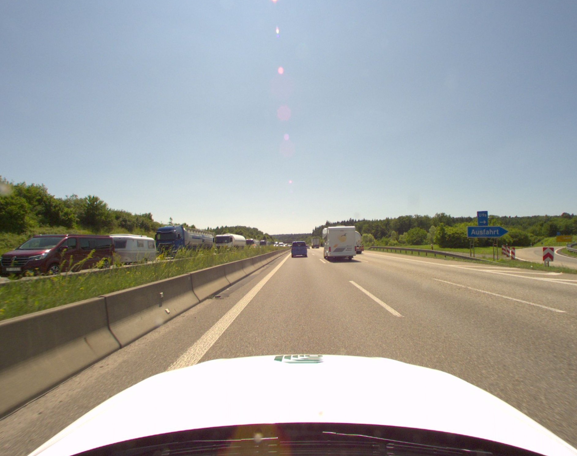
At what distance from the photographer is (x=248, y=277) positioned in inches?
557

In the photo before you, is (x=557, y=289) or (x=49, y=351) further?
(x=557, y=289)

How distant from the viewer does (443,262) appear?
2081 cm

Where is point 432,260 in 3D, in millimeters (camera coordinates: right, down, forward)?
(11557, 2563, 23423)

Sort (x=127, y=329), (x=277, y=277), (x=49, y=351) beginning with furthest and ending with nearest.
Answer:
(x=277, y=277)
(x=127, y=329)
(x=49, y=351)

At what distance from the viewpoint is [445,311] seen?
6.24m

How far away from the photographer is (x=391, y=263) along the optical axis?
2069cm

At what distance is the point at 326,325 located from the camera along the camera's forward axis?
5376 millimetres

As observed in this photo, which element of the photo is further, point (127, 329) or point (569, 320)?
point (569, 320)

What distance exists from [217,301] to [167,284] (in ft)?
6.07

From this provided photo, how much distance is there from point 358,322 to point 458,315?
83.3 inches

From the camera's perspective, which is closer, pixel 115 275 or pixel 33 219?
pixel 115 275

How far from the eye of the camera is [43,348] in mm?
3302

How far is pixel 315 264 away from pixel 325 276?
7.99 meters

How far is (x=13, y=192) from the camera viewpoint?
3469 cm

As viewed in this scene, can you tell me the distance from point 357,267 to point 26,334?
16.4 m

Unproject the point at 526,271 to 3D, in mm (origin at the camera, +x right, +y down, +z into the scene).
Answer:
(11552, 2100, 14058)

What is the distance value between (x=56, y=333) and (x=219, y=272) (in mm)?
7181

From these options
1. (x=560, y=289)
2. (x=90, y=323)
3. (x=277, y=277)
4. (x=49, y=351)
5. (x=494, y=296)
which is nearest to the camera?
(x=49, y=351)

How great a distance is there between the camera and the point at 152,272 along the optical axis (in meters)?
7.62

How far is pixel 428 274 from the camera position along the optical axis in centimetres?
1336

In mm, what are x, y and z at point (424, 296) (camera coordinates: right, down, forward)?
(3715, 1868, 7971)

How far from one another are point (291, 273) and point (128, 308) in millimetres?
11242
